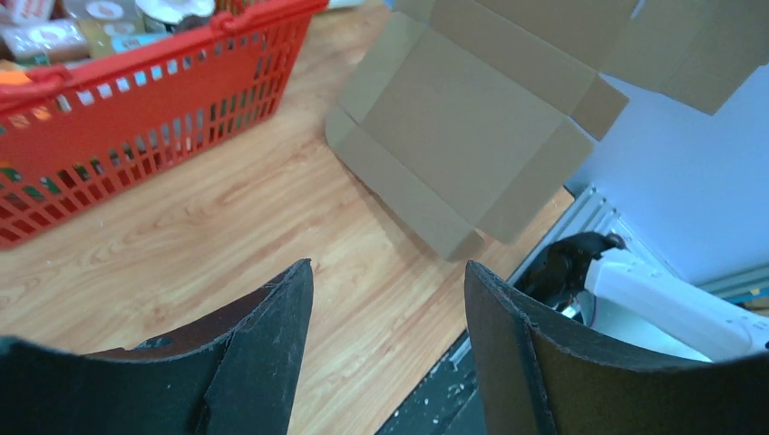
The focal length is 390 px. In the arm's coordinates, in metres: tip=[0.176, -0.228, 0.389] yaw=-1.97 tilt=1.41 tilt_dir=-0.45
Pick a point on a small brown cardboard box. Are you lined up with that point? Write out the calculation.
Small brown cardboard box: pixel (473, 108)
Spot straight below the gripper: (287, 382)
Offset right in the picture ≈ 0.187 m
Offset up in the picture ≈ 0.343 m
Picture right, in the arm's axes = (cos(yaw), sin(yaw)) = (cos(-1.97), sin(-1.97)) = (-0.389, -0.921)
Picture up, in the arm's axes = (-sin(yaw), cos(yaw)) = (0.921, -0.389)
Move = offset right × picture right + offset up × picture up = 0.187 × (-0.389, -0.921) + 0.343 × (0.921, -0.389) = (0.243, -0.306) m
Target = tip + move = (0.176, -0.228) + (0.243, -0.306) = (0.419, -0.534) m
Length of the move = √(0.243² + (-0.306)²) = 0.391 m
Lined up (within 0.02 m)? 0.391 ≥ 0.02, so no
